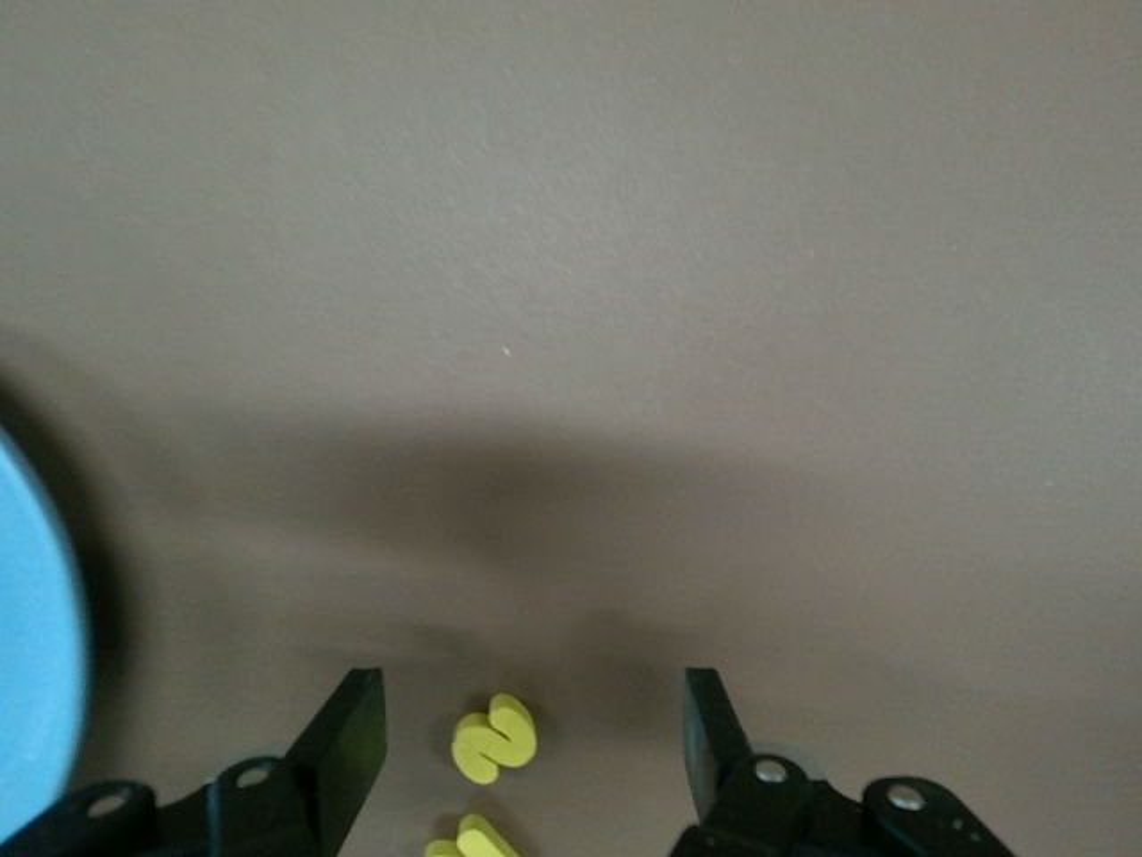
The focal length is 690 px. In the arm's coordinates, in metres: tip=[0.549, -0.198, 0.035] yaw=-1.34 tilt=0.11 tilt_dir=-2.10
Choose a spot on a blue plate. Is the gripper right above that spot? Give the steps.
Blue plate: at (45, 668)
Where the gripper would land: (529, 617)
Offset right in the image: about -0.128 m
Offset up in the image: about 0.000 m
Image right, in the arm's axes = (cos(yaw), sin(yaw)) = (cos(-1.34), sin(-1.34)) = (0.229, -0.973)
Image up, in the arm's axes = (-sin(yaw), cos(yaw)) = (0.973, 0.229)
Move = offset right * image right + offset up * image up = -0.128 * (0.229, -0.973) + 0.000 * (0.973, 0.229) = (-0.029, 0.125) m
New position = tip + move = (0.549, -0.198) + (-0.029, 0.125) = (0.520, -0.073) m
Distance to move = sqrt((-0.029)^2 + 0.125^2) = 0.128 m
Lined up (within 0.02 m)? 0.128 >= 0.02, so no
